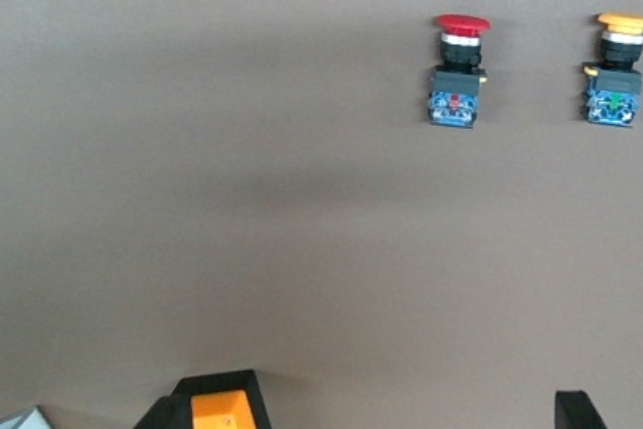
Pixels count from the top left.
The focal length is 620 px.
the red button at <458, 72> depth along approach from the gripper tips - 11.3 in.
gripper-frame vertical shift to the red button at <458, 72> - Up by 4.1 in.
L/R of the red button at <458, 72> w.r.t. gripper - Right.
